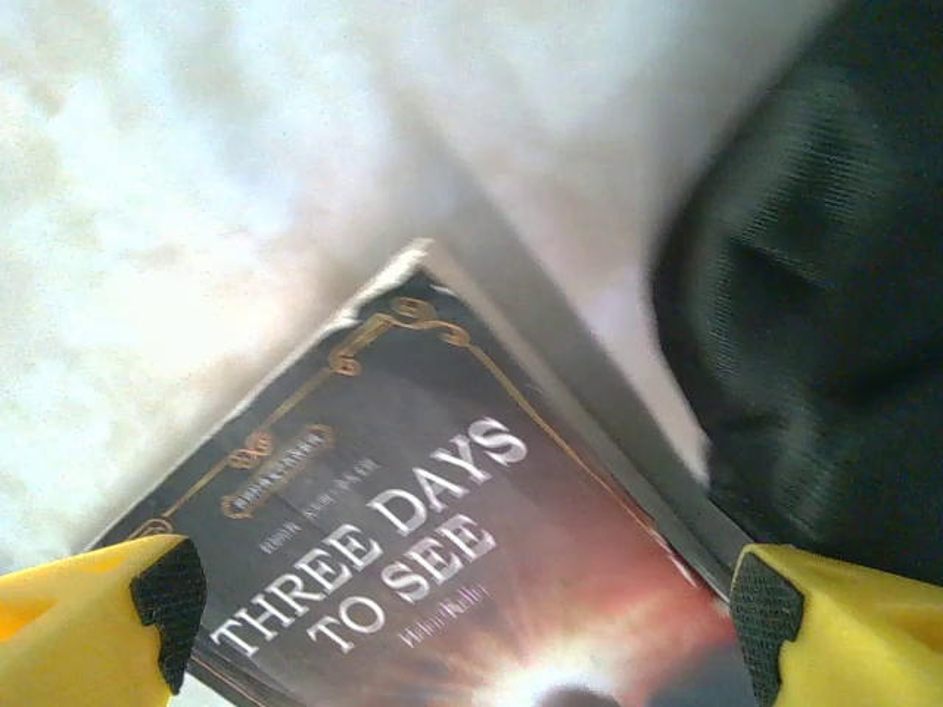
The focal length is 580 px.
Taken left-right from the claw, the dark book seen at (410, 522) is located 0.016 metres left.
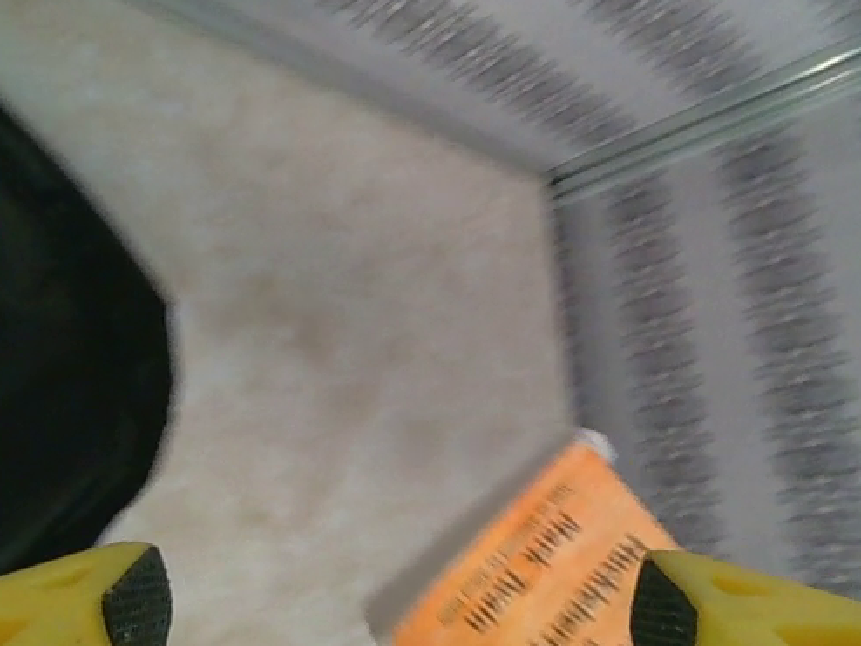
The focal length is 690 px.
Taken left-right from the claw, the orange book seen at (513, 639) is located 0.038 metres right.
